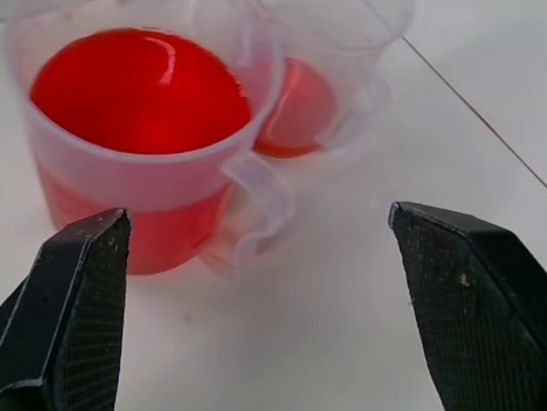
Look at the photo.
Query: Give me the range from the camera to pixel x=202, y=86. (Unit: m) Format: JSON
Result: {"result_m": 0.214}
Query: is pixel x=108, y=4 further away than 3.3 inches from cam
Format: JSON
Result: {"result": true}
